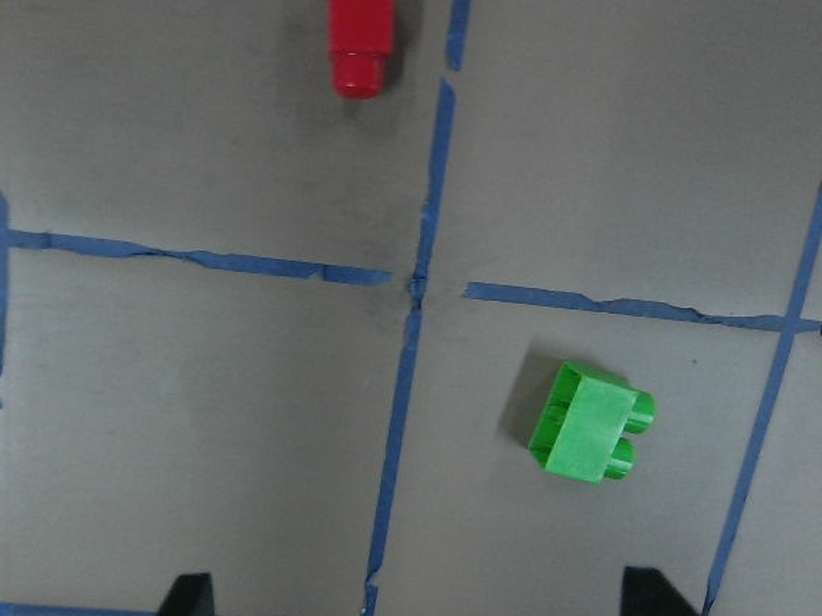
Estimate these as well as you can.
**Question:** If a plate must go to the left of both the green block at (590, 420) and the red block at (362, 36) in the image, which one must it go beside, the green block at (590, 420) or the red block at (362, 36)?
**Answer:** the red block

**Question:** Which of the red block at (362, 36) or the green block at (590, 420) survives longer if the picture is cropped downward from its top?
**Answer:** the green block

**Question:** Suppose someone rolled the red block at (362, 36) directly at the green block at (590, 420). Would it head toward the right or left of the photo?
**Answer:** right

